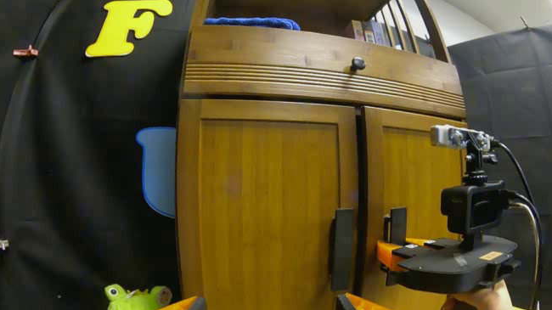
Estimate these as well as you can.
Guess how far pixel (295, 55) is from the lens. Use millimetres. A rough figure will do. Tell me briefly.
It's roughly 452mm from the lens.
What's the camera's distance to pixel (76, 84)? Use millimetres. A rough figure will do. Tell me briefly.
Looks like 727mm.
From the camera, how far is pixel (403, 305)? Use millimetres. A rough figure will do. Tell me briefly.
I'd say 422mm.
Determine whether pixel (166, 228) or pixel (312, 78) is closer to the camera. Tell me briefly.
Pixel (312, 78) is closer.
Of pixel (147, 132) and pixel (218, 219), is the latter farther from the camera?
No.
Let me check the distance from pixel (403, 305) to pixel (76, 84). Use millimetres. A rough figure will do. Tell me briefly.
I'd say 1177mm.
